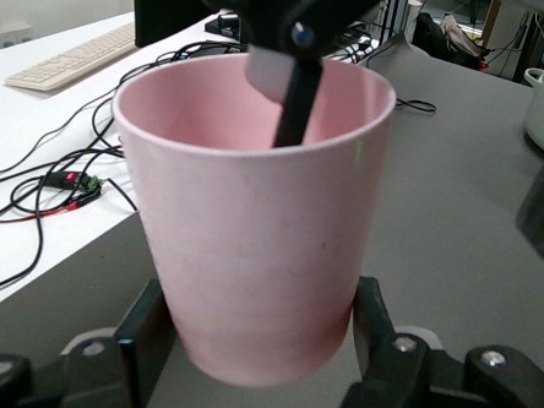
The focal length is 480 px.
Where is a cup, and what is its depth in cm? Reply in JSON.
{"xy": [261, 235], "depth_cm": 9.9}
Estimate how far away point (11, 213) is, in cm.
68.9
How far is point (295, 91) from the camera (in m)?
0.129
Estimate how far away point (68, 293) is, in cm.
58.0
